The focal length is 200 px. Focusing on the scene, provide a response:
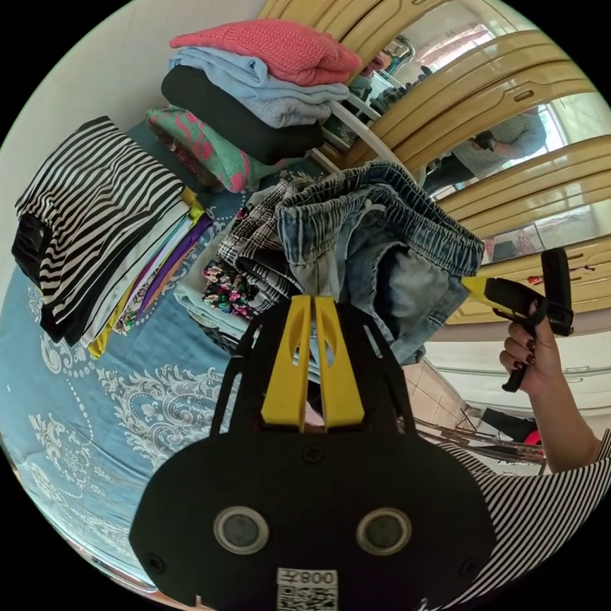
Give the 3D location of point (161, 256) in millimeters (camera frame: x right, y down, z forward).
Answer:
(-295, -98, 335)

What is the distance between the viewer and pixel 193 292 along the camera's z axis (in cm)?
20.6

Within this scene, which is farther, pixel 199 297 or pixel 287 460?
pixel 199 297

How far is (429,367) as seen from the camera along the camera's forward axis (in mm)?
1726

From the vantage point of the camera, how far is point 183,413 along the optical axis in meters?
0.411

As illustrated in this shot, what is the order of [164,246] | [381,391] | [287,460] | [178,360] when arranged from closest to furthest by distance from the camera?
1. [287,460]
2. [381,391]
3. [164,246]
4. [178,360]

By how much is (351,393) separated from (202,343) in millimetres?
469

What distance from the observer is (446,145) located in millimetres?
398

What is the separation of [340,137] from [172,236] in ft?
2.671

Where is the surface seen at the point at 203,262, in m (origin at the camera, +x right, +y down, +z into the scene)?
(-0.126, -0.052, 0.221)

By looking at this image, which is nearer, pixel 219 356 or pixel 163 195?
pixel 163 195

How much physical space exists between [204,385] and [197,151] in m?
0.565

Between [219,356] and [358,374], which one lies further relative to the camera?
[219,356]

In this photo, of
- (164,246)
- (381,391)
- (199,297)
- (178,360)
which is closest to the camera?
(381,391)

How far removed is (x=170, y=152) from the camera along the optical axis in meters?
0.394

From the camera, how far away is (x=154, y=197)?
0.713ft

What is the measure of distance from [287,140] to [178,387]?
0.639 m

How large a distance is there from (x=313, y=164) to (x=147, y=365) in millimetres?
843

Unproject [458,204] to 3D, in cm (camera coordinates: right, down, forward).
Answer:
(57.0, -37.7, 53.8)

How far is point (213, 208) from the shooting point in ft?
1.559

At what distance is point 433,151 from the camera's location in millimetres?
443

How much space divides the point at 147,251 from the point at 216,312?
7.22 inches

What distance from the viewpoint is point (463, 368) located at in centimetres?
142.9
